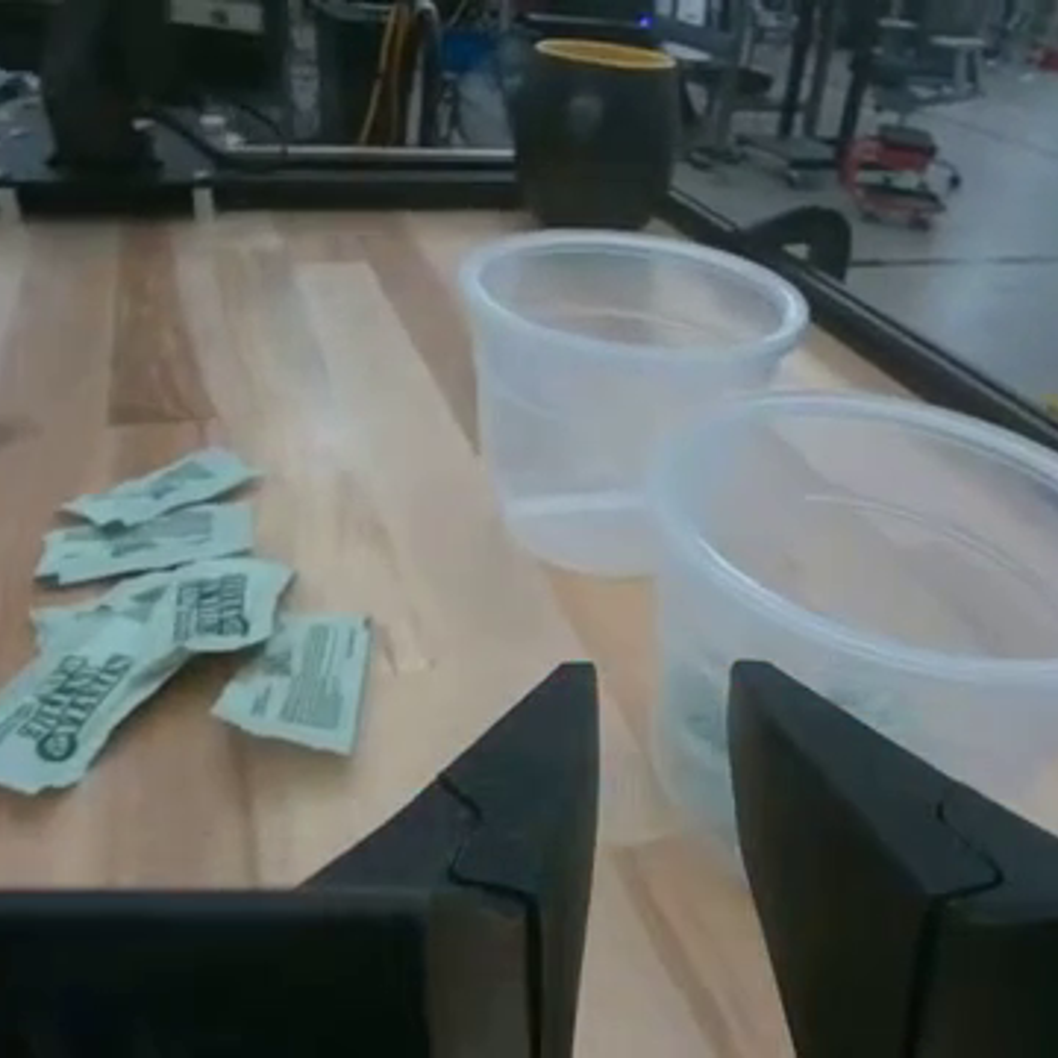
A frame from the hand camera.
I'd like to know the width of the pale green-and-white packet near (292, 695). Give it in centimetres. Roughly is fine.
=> 3 cm
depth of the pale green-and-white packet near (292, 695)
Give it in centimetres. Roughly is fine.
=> 25 cm
